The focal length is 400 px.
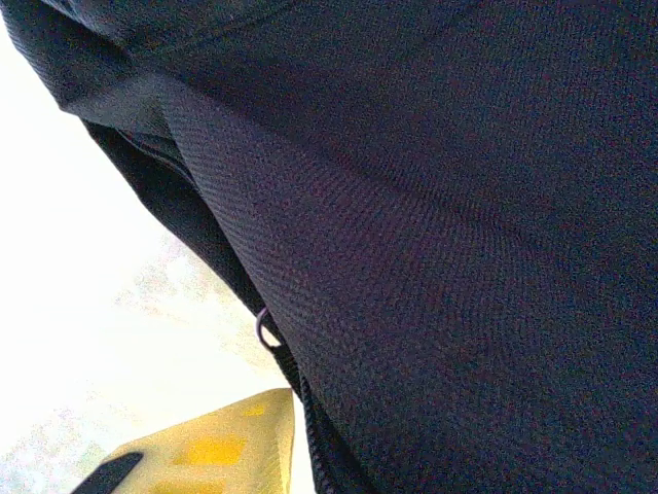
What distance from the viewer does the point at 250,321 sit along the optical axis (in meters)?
0.207

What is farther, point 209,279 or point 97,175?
point 97,175

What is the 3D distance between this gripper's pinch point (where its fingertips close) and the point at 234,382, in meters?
0.128

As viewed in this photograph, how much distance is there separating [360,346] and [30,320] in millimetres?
265

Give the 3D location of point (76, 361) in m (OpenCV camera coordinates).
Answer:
(-0.151, 0.067, 0.234)

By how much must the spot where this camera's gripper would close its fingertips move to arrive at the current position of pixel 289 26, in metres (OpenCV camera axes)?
(-0.017, -0.117, 0.052)

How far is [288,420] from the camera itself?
82 mm

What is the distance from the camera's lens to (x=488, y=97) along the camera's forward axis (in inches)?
5.12

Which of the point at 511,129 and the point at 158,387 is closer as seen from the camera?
the point at 511,129

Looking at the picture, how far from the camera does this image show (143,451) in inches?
2.55

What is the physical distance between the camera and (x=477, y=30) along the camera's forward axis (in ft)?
0.454

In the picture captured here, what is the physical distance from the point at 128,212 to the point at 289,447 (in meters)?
0.199

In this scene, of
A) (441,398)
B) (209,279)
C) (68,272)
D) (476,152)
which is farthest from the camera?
(68,272)

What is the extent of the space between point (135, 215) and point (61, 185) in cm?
6.4

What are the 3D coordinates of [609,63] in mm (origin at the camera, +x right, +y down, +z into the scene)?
(90, -60, 129)

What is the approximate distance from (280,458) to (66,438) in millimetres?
225

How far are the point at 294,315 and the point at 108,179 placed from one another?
0.722 feet

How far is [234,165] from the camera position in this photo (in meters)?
0.091

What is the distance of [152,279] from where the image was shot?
22.6 centimetres

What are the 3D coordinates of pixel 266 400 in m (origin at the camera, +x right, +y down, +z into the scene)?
(-0.014, 0.032, 0.083)

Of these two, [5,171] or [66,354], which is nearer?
[66,354]

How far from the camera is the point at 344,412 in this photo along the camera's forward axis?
6.3 centimetres

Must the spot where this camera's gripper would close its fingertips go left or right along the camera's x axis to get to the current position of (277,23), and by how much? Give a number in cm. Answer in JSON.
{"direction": "left", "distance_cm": 2.2}

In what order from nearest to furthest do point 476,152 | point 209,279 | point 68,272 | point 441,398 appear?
1. point 441,398
2. point 476,152
3. point 209,279
4. point 68,272

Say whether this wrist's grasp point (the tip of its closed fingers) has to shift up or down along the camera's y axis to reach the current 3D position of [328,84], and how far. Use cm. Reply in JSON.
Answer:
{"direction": "up", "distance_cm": 9.3}

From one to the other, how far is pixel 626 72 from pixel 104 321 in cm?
26.9

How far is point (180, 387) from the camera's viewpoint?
213 mm
